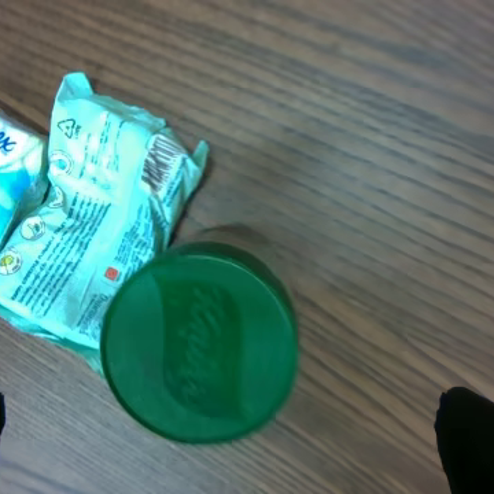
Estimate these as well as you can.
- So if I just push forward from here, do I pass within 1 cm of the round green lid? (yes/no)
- no
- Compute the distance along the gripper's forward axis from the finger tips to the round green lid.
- In the gripper's forward direction, the gap from the tips to the round green lid measures 4.5 cm.
